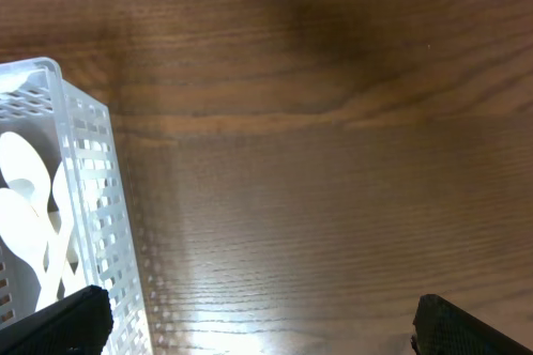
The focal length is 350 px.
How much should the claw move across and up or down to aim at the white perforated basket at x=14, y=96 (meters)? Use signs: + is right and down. -0.166, -0.033
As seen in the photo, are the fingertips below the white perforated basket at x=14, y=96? yes
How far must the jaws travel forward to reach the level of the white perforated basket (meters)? 0.163
